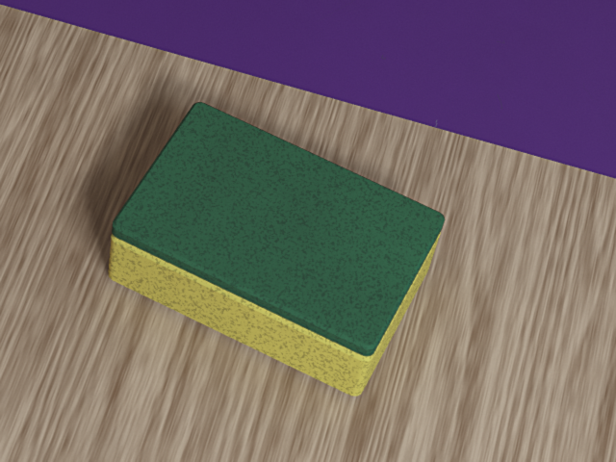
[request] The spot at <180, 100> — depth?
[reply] 66.2 centimetres
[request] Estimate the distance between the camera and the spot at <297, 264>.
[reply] 59.1 centimetres
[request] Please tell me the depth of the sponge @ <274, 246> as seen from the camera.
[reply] 59.3 centimetres
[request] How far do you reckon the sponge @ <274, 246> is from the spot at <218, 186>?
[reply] 2.8 centimetres
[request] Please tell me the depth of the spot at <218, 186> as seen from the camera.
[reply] 60.4 centimetres
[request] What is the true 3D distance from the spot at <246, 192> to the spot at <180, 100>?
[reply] 7.1 centimetres
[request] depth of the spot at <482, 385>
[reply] 61.2 centimetres
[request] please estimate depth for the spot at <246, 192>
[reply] 60.4 centimetres
